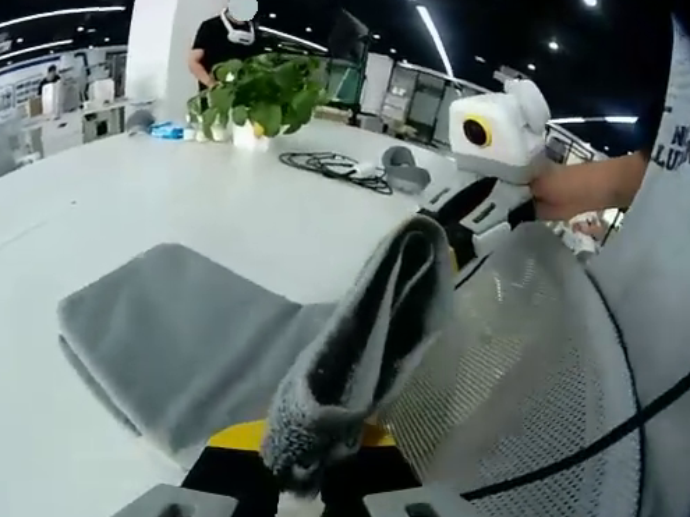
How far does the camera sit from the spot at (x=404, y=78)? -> The camera is 536.0 centimetres from the spot at (x=404, y=78).
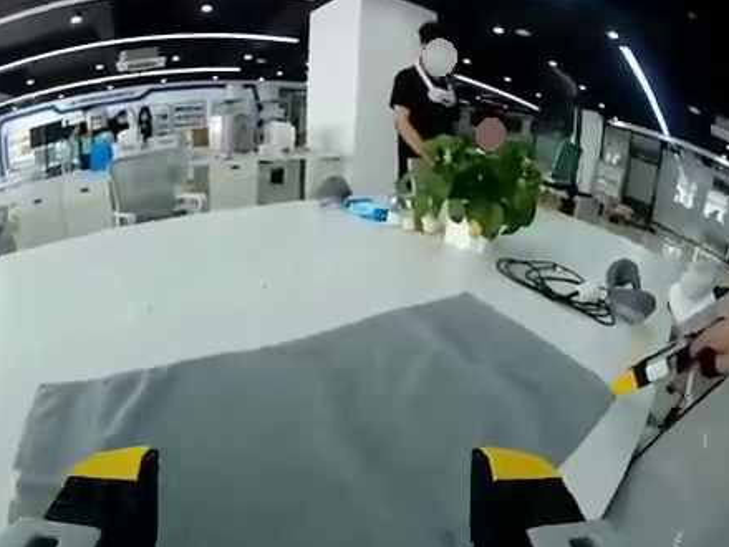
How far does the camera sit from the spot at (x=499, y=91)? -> The camera is 510.4 centimetres from the spot at (x=499, y=91).
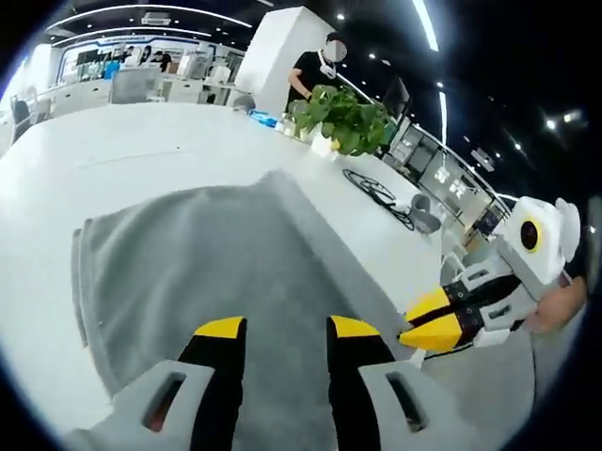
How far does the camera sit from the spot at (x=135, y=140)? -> The camera is 31.8 centimetres from the spot at (x=135, y=140).
